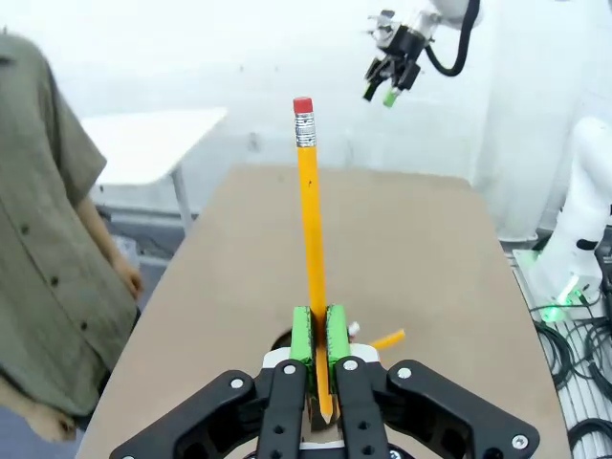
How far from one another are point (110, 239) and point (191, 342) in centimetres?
43.9

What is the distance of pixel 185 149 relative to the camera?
94.4cm

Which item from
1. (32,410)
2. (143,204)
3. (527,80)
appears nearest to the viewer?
(32,410)

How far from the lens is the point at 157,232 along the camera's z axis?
2189mm

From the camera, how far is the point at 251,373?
402mm

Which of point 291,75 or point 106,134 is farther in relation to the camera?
point 291,75

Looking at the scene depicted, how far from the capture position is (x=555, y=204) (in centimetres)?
172.9

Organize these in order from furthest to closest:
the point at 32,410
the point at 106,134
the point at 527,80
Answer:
the point at 527,80
the point at 106,134
the point at 32,410

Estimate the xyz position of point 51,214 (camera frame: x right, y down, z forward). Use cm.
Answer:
(-41.2, -3.2, 45.6)

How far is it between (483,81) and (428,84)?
0.28m

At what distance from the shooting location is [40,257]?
1.410ft

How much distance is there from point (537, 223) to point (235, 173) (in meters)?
1.90

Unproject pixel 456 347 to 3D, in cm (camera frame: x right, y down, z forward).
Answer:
(20.4, 15.3, 42.2)

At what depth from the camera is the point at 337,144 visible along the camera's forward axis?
5.535 ft

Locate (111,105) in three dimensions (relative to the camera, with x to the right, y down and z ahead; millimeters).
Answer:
(-1108, -735, 1673)

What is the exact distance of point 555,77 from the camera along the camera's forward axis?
1.30 metres

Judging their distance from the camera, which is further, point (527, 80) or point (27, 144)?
point (527, 80)

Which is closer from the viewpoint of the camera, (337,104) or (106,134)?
(106,134)

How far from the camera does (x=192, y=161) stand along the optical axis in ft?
6.07

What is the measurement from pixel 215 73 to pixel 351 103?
2.225 ft

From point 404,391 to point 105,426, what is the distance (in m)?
0.41

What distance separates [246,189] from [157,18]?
1296 millimetres

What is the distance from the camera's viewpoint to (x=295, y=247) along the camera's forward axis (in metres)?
0.60
